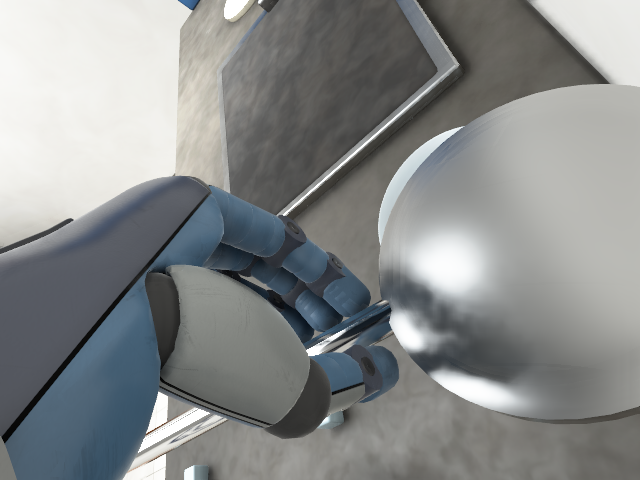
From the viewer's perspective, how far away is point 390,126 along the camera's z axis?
1.988ft

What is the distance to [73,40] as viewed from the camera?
251.6cm

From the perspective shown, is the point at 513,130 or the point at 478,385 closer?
the point at 478,385

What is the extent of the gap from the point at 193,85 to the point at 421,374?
1.18m

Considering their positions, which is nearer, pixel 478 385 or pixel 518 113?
pixel 478 385

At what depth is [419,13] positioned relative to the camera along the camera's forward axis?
2.078 ft

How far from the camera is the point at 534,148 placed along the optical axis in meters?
0.13

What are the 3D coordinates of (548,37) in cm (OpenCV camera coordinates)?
(25.6, -22.7, 49.0)

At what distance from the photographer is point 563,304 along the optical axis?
0.350ft

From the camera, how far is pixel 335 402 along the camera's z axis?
4.10 inches

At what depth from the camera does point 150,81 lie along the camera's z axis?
9.164ft

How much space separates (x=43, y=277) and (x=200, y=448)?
0.74m

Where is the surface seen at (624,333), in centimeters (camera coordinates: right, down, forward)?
(6.7, 2.1, 9.6)

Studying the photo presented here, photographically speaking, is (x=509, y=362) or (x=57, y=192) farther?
(x=57, y=192)

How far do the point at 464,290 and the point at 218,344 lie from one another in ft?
0.25

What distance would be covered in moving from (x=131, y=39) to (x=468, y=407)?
9.264ft

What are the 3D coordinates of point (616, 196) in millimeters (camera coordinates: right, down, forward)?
(74, -11, 109)

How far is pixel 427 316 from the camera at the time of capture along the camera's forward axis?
129mm

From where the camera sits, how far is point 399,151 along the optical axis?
602mm

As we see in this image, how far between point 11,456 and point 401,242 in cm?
11.8

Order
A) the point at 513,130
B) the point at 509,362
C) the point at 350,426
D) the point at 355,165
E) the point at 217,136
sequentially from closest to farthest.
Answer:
the point at 509,362 → the point at 513,130 → the point at 350,426 → the point at 355,165 → the point at 217,136

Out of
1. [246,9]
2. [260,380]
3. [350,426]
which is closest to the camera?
[260,380]

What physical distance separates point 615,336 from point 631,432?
310 mm
